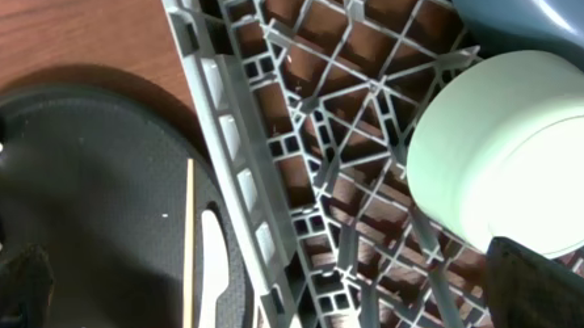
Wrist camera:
Operator: Which half of the frame is the worse place to drop a tool that must not touch the round tray seen at (82, 185), left or right?
Robot: left
Operator: Which half of the frame is the worse place to drop a tool that must not touch the chopstick seen at (189, 169), left or right?
Robot: left
